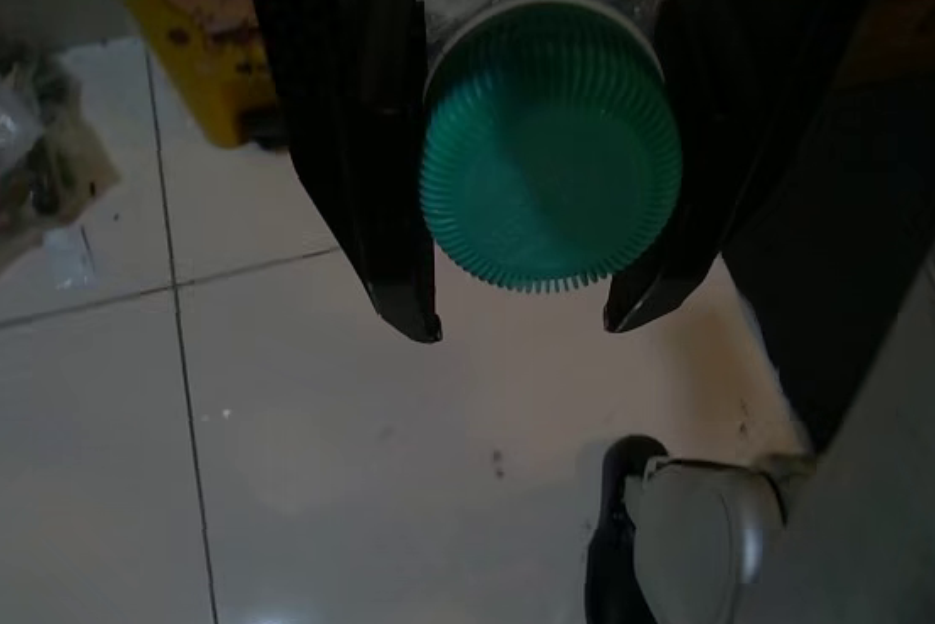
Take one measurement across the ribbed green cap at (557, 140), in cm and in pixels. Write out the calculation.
True span ≈ 2.7 cm
Endpoints: (423, 140), (680, 140)
Span in pixels = 680 - 423 = 257 px
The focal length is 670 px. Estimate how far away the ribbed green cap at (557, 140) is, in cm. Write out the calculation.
Distance from the camera = focal length * true span / span in pixels = 670 * 2.7 / 257 = 7.0 cm
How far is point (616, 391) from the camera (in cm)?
64.7
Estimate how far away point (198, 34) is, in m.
0.565
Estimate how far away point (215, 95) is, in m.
0.637
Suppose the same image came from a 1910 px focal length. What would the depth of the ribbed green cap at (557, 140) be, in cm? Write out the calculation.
Distance from the camera = focal length * true span / span in pixels = 1910 * 2.7 / 257 = 20.1 cm
